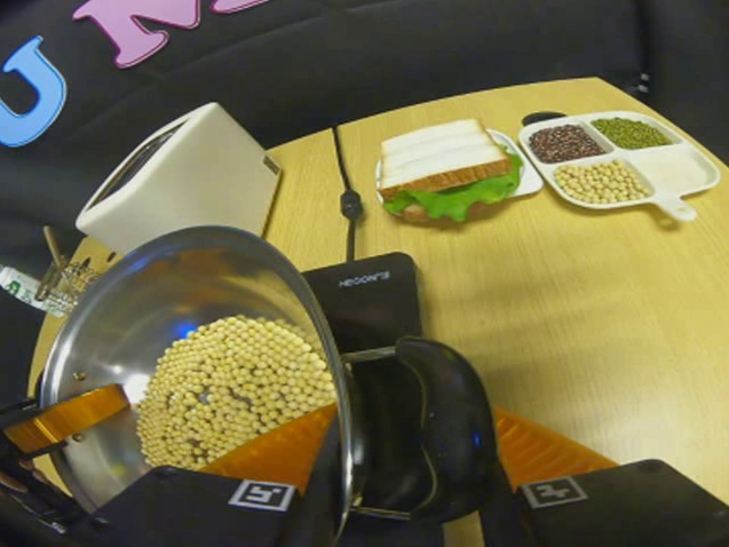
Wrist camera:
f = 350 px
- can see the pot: Yes.
